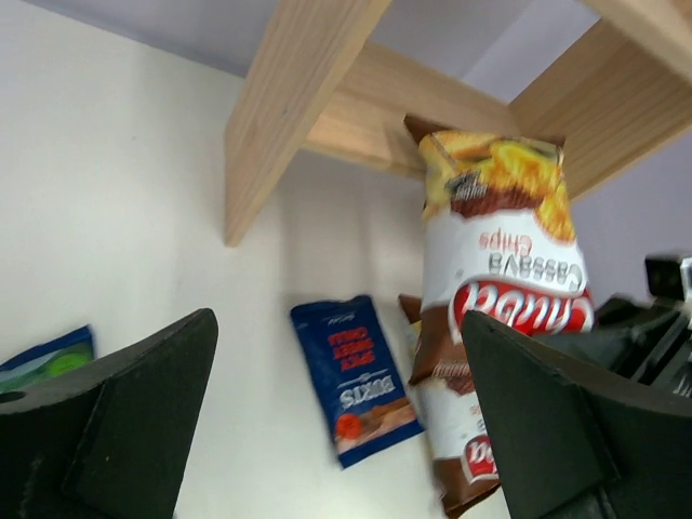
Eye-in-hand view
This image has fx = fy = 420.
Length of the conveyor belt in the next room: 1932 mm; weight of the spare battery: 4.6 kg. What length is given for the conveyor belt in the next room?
1932 mm
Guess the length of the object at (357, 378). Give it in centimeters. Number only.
19.5
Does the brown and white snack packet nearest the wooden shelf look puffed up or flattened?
It looks puffed up.
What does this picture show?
Snack packets lie on a pale surface by a wooden shelf, seen between the dark fingers of a gripper.
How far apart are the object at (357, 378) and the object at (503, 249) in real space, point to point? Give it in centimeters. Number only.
26.2
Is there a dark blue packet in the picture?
Yes, there is.
